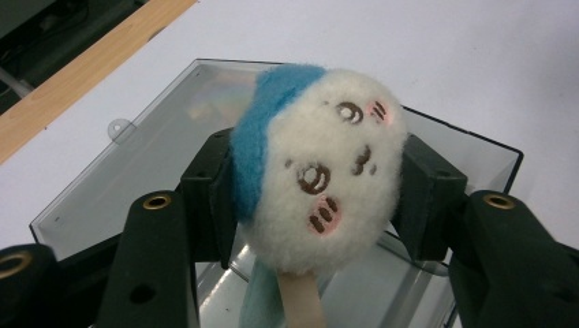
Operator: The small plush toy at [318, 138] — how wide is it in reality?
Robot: 4.6 centimeters
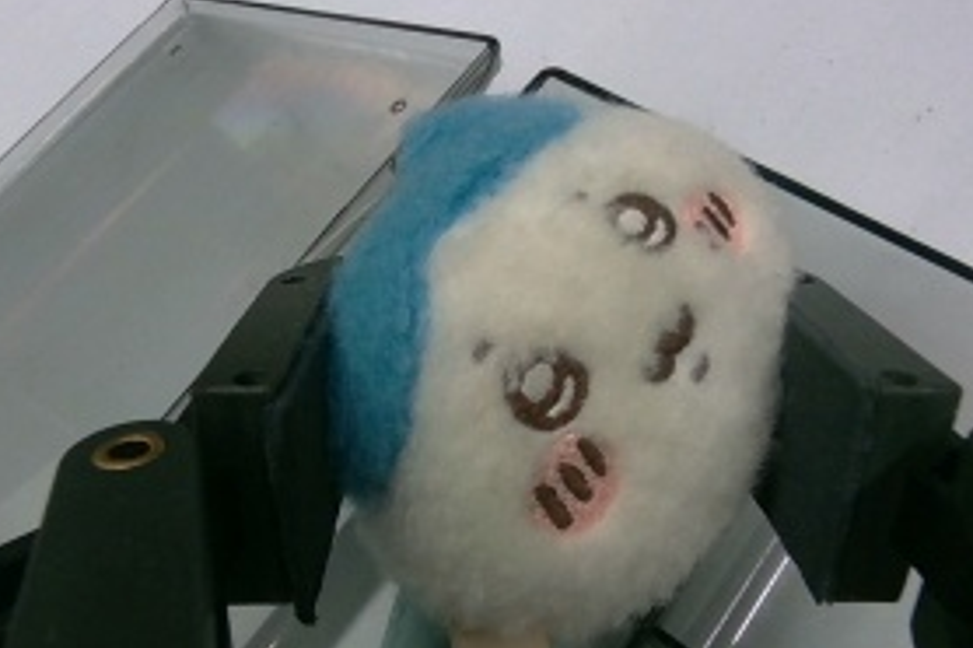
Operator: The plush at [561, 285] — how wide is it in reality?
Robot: 4.7 centimeters
